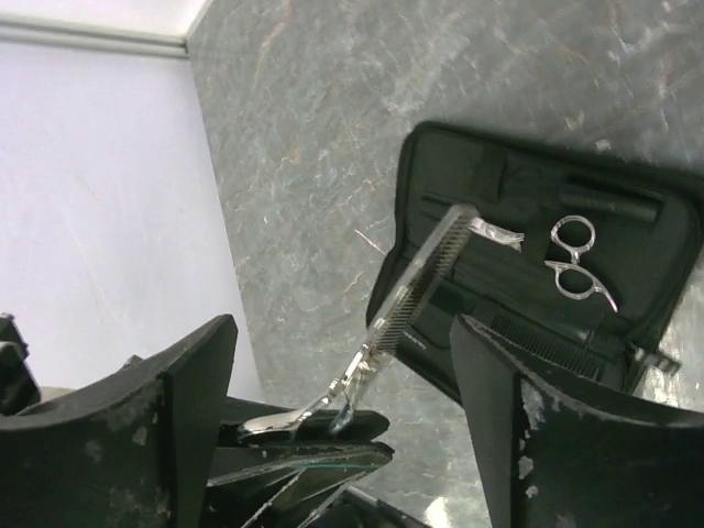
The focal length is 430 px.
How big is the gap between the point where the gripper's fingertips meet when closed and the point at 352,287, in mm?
342

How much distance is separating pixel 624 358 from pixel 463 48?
24.6 centimetres

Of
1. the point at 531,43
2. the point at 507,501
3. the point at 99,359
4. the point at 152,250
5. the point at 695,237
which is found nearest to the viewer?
the point at 507,501

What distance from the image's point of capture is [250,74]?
0.578 m

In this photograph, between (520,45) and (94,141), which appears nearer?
(520,45)

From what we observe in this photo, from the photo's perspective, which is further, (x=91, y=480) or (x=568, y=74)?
(x=568, y=74)

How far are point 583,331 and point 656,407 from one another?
23.8 centimetres

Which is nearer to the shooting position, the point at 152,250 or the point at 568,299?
the point at 568,299

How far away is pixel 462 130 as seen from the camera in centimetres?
33.0

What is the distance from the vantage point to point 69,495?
2.43 inches

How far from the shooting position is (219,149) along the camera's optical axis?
0.699 metres

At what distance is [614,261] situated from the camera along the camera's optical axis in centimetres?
26.1

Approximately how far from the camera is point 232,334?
0.479 ft

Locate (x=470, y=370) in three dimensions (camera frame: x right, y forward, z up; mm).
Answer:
(36, 128, -31)

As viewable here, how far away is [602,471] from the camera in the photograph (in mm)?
63

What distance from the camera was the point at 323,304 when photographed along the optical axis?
0.545 metres

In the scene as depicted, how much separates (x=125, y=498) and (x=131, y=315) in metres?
0.714

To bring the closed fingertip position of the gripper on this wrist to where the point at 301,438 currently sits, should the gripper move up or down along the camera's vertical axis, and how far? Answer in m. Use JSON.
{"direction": "down", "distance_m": 0.054}

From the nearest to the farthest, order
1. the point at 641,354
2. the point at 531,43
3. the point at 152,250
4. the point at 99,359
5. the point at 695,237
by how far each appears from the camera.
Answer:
the point at 695,237
the point at 641,354
the point at 531,43
the point at 99,359
the point at 152,250

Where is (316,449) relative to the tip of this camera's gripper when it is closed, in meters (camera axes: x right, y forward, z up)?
(-0.012, 0.030, -0.056)

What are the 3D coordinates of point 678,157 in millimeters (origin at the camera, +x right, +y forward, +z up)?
(182, 236, 60)

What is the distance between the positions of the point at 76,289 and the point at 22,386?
574 millimetres

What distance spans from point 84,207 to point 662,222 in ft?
2.451

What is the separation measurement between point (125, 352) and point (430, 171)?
0.598m

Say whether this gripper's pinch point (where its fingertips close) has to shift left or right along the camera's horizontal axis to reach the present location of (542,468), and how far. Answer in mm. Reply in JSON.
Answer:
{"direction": "right", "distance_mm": 39}

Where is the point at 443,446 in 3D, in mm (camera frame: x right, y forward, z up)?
(93, 426, -180)

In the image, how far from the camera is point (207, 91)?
2.281 feet
